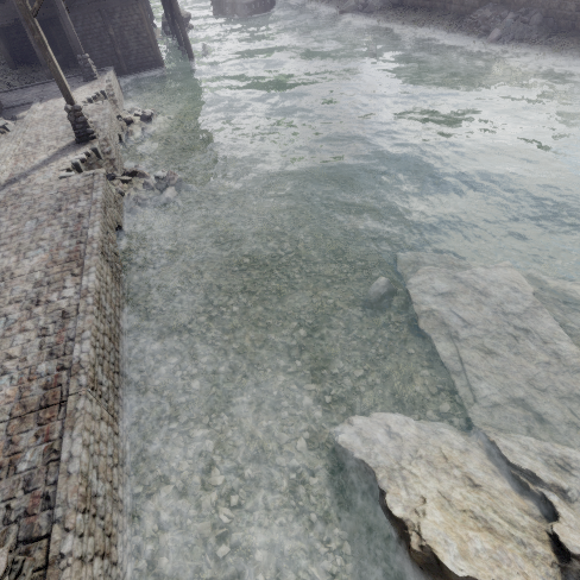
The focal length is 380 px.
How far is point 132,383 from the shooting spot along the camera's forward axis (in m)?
8.25

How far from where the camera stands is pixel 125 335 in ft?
29.5

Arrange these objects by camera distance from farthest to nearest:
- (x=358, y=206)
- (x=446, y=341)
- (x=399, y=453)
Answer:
(x=358, y=206), (x=446, y=341), (x=399, y=453)

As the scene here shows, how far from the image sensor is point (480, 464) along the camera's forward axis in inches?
238

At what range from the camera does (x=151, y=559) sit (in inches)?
234

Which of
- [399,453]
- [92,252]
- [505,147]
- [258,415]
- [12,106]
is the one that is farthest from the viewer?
[12,106]

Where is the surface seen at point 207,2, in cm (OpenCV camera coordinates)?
(-1045, -3627, 4706)

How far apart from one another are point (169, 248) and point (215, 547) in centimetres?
824

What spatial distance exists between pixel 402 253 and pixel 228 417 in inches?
254

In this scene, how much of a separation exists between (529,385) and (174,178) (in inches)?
506

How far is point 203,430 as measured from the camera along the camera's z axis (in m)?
7.41

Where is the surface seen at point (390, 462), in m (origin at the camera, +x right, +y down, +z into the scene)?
(1.57, 2.71, 6.06)

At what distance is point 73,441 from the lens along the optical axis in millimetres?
5547

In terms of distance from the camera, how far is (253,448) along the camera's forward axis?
23.4ft

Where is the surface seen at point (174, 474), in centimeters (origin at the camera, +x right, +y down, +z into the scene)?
(-208, 330, 685)

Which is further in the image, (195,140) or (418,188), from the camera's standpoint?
(195,140)

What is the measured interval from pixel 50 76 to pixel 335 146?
2203 cm

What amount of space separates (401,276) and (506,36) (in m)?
19.9

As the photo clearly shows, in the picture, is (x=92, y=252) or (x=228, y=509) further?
(x=92, y=252)

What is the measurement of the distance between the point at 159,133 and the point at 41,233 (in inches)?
429

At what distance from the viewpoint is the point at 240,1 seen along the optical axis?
39.7m

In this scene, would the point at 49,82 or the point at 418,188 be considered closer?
the point at 418,188

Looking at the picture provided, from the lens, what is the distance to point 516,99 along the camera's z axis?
17.3m
